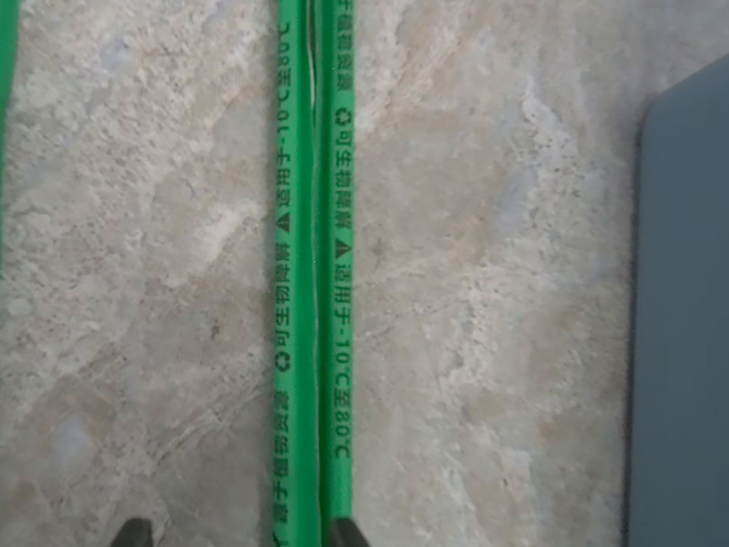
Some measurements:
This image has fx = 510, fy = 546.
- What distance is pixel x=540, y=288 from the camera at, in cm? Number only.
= 14.8
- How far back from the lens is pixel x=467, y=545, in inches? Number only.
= 5.4
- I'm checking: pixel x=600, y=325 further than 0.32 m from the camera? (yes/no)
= No
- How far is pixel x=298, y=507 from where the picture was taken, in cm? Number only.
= 11.2
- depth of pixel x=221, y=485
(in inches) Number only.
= 4.4
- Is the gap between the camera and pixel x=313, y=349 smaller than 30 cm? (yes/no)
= Yes
